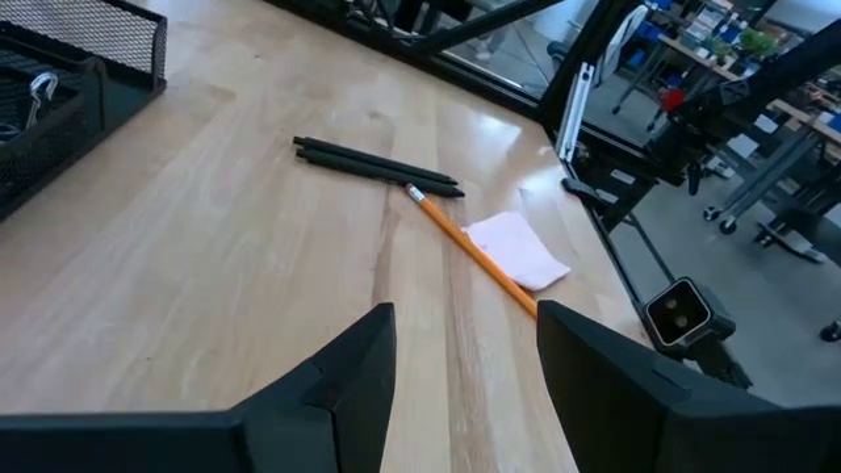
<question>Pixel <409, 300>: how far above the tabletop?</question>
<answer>0.0 centimetres</answer>
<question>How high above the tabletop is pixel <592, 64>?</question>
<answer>10.3 centimetres</answer>
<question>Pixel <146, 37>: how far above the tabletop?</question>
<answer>3.6 centimetres</answer>
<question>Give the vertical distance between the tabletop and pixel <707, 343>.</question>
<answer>3.0 centimetres</answer>
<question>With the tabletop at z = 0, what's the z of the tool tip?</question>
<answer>10.3 centimetres</answer>
